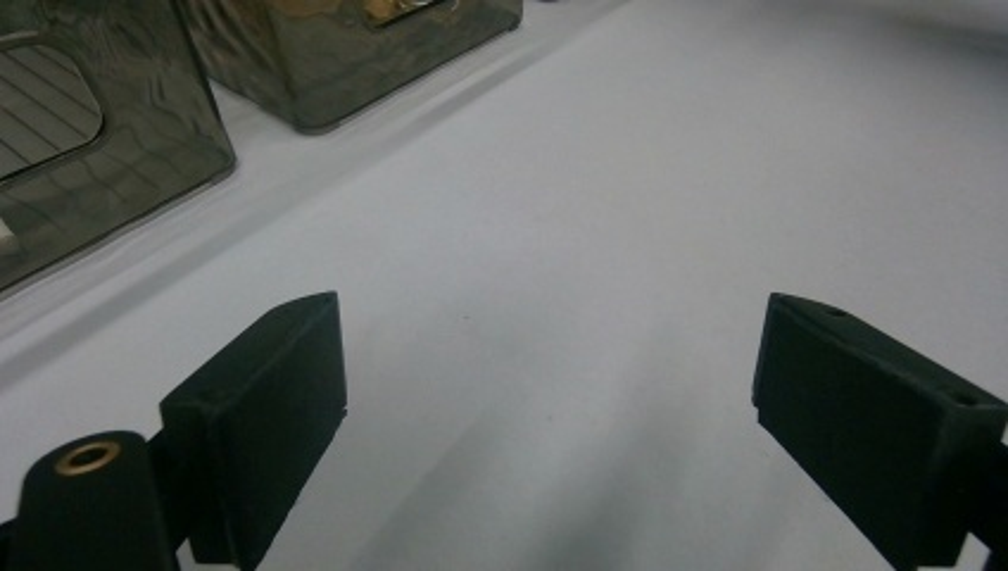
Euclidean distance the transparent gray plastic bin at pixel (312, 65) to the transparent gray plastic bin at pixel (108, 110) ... 6.8 centimetres.
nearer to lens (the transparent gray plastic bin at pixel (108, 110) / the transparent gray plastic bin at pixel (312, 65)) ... The transparent gray plastic bin at pixel (108, 110).
